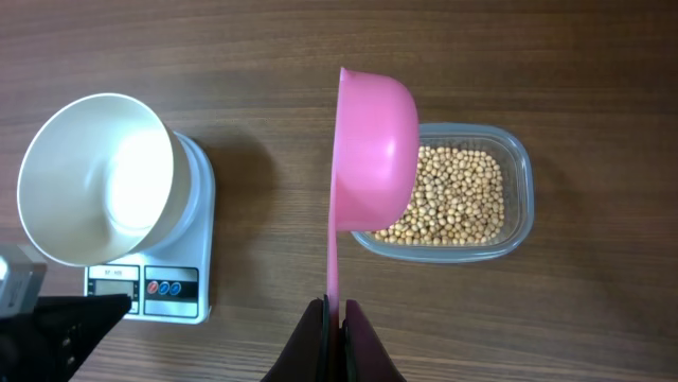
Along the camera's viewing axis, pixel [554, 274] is 34.0 centimeters out.
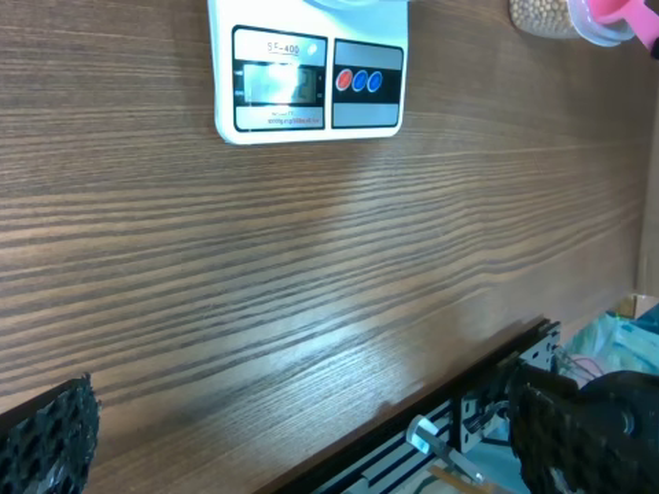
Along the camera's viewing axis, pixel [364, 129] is 31.3 centimeters out.
